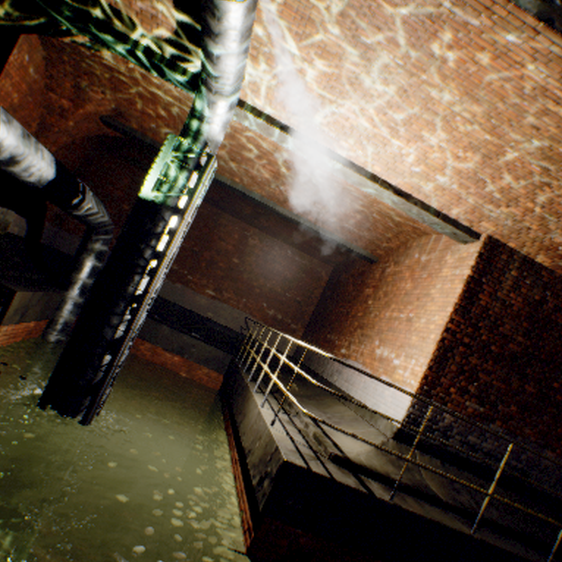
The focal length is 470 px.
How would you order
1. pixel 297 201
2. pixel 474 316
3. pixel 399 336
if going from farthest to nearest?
1. pixel 297 201
2. pixel 399 336
3. pixel 474 316

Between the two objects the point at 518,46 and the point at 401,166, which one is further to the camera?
the point at 401,166

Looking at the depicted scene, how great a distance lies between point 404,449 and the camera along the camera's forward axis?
7.64 metres

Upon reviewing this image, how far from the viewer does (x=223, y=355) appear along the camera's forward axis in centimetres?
1511

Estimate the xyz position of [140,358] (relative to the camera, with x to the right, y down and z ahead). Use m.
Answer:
(-4.43, 2.50, 14.76)

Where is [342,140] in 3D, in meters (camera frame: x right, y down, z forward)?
(0.99, -2.22, 7.70)

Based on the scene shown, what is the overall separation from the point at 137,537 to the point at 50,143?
995 centimetres

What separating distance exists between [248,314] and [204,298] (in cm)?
173

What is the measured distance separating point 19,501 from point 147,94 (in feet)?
27.1

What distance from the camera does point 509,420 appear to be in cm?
829

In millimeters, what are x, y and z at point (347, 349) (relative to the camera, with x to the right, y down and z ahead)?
(1756, 1867, 12290)

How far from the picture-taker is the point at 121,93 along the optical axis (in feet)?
36.1

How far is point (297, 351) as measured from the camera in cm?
1745

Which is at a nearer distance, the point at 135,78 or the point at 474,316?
the point at 474,316

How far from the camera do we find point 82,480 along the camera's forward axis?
13168mm

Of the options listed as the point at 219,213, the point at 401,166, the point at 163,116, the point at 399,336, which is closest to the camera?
the point at 401,166

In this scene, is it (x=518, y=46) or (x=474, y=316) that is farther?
(x=474, y=316)

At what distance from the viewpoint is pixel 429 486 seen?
689 centimetres

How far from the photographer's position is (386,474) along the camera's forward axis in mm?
6449

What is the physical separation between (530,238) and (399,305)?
125 inches

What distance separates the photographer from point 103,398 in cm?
711

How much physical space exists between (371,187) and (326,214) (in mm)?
4086

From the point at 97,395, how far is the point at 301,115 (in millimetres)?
5308
